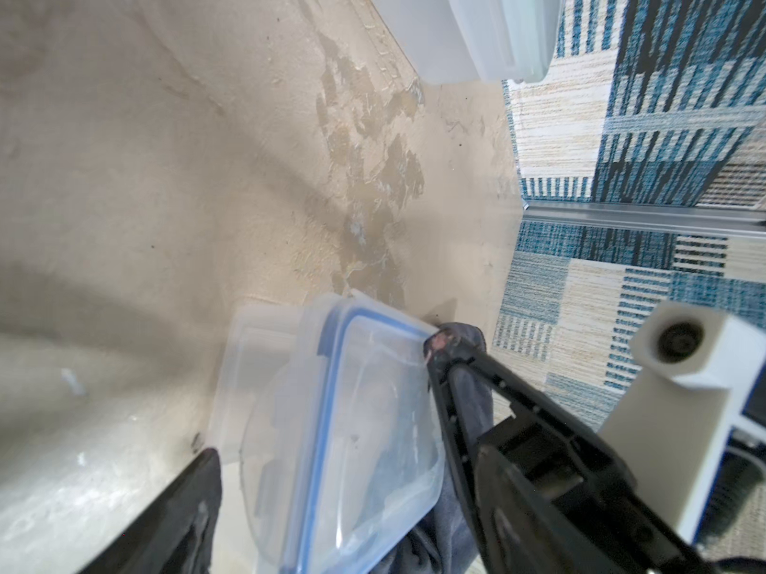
Please tell me the depth of the grey-blue cloth at 438,548 as seen from the camera.
[1] 13.8 centimetres [2] 7.6 centimetres [3] 25.1 centimetres
3
What would it take, sideways and vertically, for the arm to point at the grey-blue cloth at 438,548?
[1] 6.8 centimetres right / 20.2 centimetres up [2] 6.8 centimetres left / 20.2 centimetres up [3] 6.8 centimetres right / 20.2 centimetres down [4] 6.8 centimetres left / 20.2 centimetres down
3
